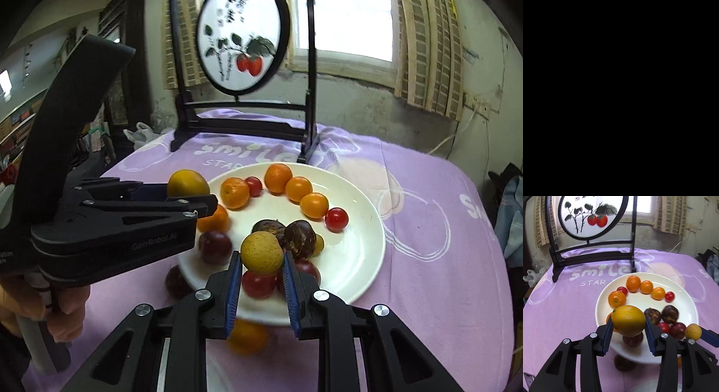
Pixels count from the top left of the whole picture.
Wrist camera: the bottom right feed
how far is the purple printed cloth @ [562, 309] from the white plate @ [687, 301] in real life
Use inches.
roughly 14.3 in
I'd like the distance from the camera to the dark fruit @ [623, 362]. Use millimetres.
roughly 135 mm
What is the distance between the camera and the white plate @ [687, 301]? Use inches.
roughly 9.0 in
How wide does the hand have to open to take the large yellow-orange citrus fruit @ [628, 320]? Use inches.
roughly 1.5 in
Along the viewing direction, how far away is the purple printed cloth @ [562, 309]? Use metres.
roughly 0.218 m
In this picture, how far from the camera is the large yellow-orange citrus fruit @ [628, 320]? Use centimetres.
roughly 9.7 cm
